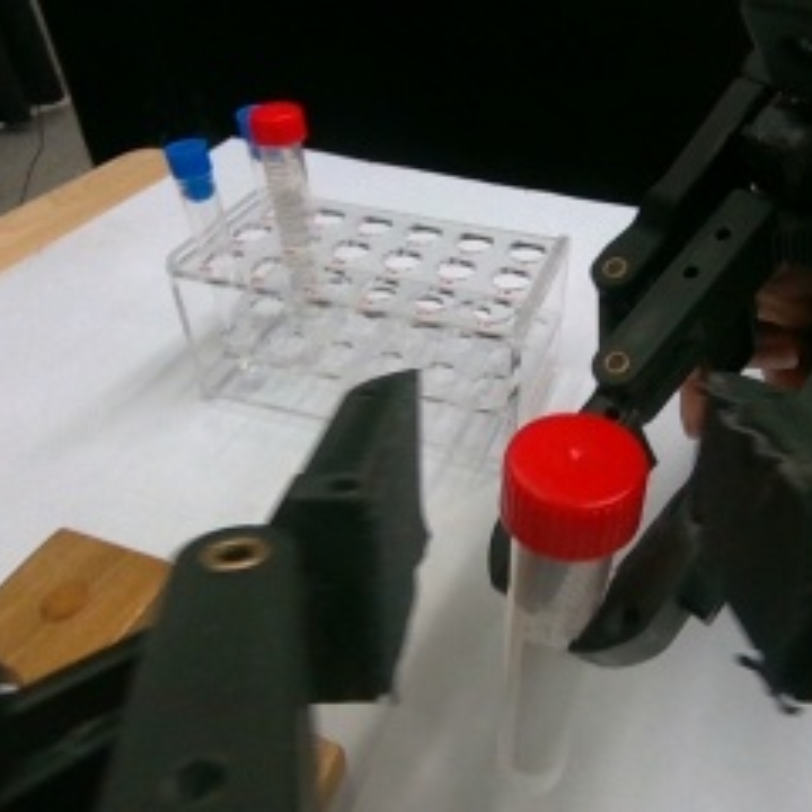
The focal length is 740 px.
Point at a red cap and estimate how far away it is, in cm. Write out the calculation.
Pixel: (576, 461)
Edges: (568, 560), (581, 415)
Size in pixels = √((581 − 568)² + (560 − 415)²) = 146 px
Real size ≈ 2.2 cm
Depth = focal length × real size ÷ size in pixels = 740 × 2.2 ÷ 146 = 11.2 cm
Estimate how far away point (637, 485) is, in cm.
10.5
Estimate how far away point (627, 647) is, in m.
0.123
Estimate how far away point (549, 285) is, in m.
0.304
